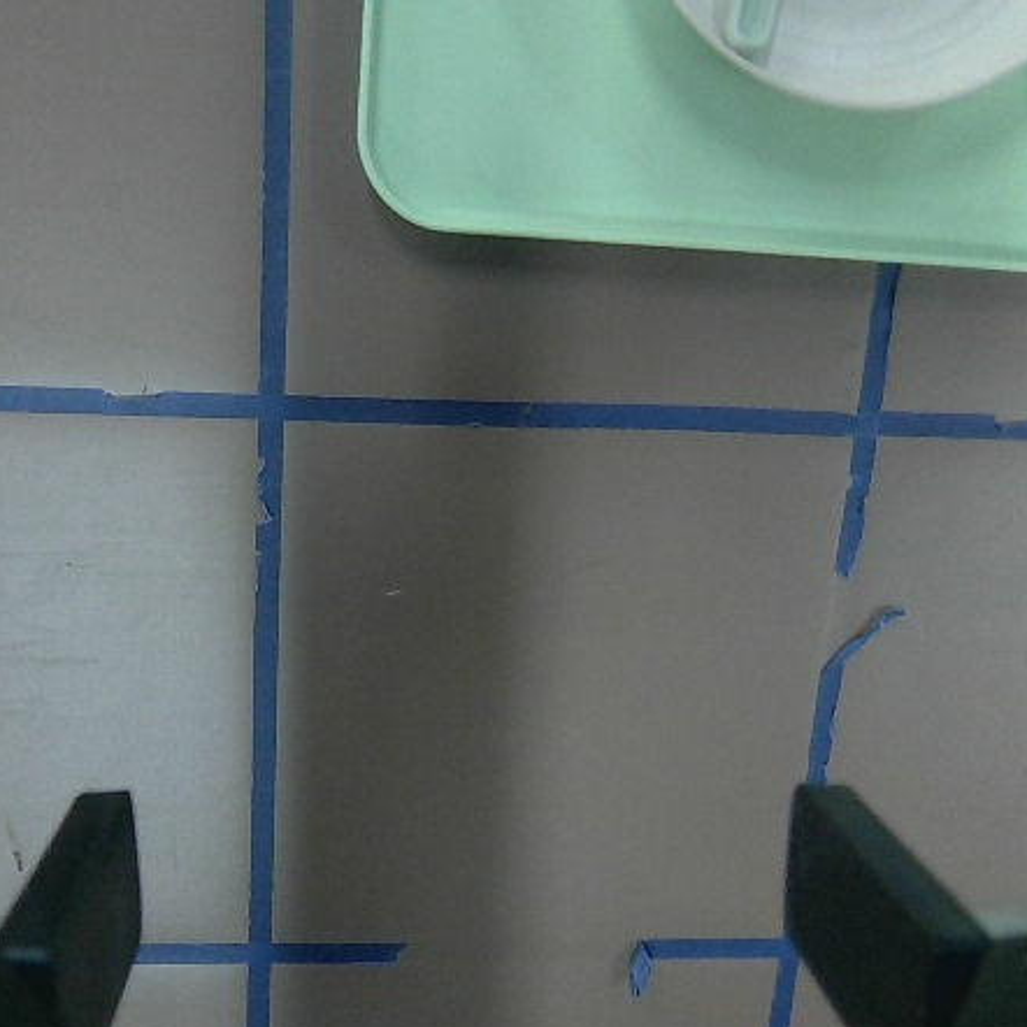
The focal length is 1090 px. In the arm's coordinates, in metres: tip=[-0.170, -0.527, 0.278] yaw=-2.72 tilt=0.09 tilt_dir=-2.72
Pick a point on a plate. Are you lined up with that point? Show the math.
Plate: pixel (835, 52)
Going straight down, the gripper lands at: (364, 511)
Error right in the picture ≈ 0.173 m
Error up in the picture ≈ 0.166 m
Picture right, in the arm's axes = (cos(yaw), sin(yaw)) = (cos(-2.72), sin(-2.72)) = (-0.912, -0.409)
Picture up, in the arm's axes = (-sin(yaw), cos(yaw)) = (0.409, -0.912)
Move = error right × picture right + error up × picture up = 0.173 × (-0.912, -0.409) + 0.166 × (0.409, -0.912) = (-0.090, -0.222) m
Target = tip + move = (-0.170, -0.527) + (-0.090, -0.222) = (-0.260, -0.749) m
Length of the move = √((-0.090)² + (-0.222)²) = 0.240 m
Lined up (within 0.02 m)? 0.240 ≥ 0.02, so no
